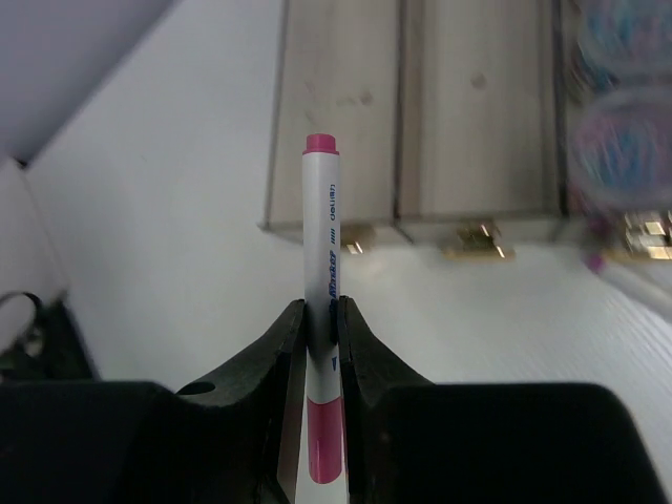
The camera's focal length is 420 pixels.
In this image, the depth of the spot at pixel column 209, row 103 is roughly thirty-six centimetres.
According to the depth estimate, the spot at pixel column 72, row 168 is forty-one centimetres from the camera.
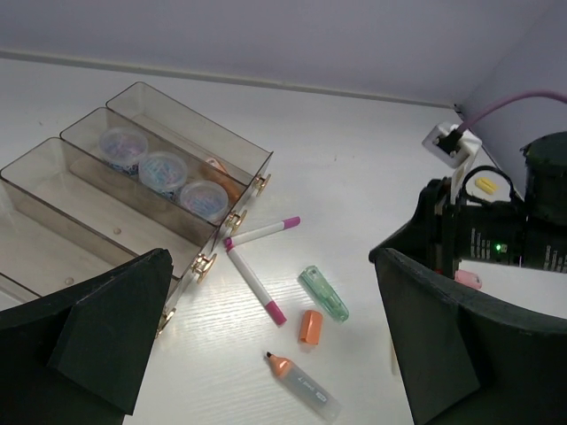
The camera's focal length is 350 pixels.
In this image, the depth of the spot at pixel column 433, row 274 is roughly eleven centimetres.
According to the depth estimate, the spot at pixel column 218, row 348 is thirty-nine centimetres from the camera.
